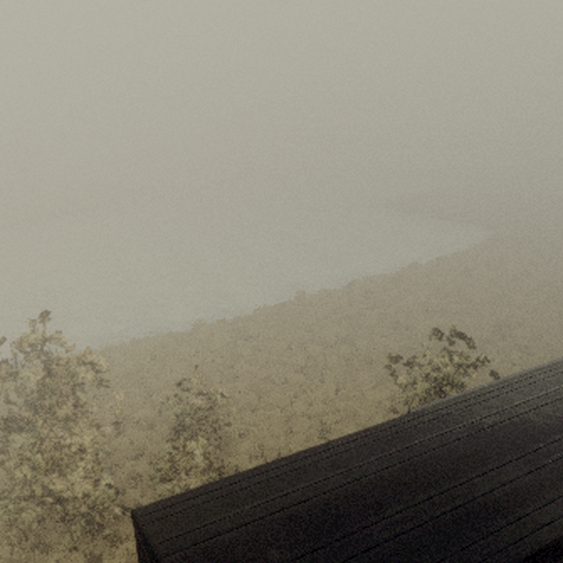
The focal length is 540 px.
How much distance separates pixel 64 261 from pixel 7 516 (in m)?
32.7

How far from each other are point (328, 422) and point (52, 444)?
975 cm

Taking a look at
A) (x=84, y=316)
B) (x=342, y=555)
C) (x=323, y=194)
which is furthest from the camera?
(x=323, y=194)

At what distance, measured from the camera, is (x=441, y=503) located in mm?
7495

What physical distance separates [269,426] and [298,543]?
12.3 meters

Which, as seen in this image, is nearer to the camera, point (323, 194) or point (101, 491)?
point (101, 491)

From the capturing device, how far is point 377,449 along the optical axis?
8.83m

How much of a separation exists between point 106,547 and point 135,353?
11.6 m

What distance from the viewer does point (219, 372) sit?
927 inches

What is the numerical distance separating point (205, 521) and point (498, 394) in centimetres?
654

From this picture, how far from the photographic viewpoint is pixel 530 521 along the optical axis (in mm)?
7330

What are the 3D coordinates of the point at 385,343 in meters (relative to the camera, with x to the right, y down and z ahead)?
(5.06, 3.10, 26.07)

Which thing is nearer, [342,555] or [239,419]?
[342,555]

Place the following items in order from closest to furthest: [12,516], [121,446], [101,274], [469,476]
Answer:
[469,476], [12,516], [121,446], [101,274]

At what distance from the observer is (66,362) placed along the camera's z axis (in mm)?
14061

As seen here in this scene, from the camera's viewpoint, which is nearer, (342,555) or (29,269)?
(342,555)
